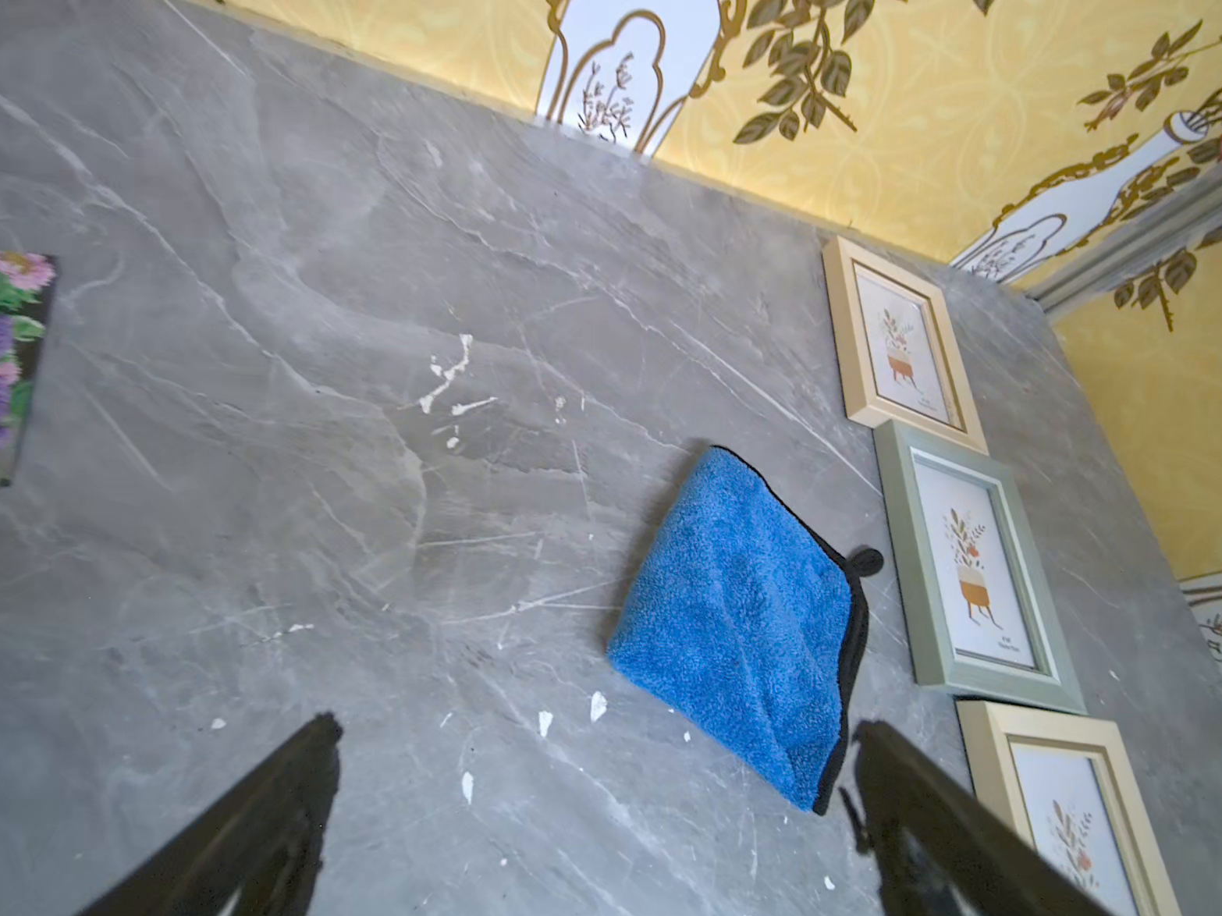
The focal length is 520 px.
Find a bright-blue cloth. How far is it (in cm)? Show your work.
Position in the image: (734, 625)
Edge pixels: (649, 550), (852, 689)
Span in the image = sqrt((852 - 649)^2 + (689 - 550)^2) = 246 px
Physical span ≈ 14.8 cm
Distance from the camera = focal length * physical span / span in the image = 520 * 14.8 / 246 = 31.3 cm
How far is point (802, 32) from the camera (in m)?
0.430
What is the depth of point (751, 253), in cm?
49.7
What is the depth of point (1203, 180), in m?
0.599
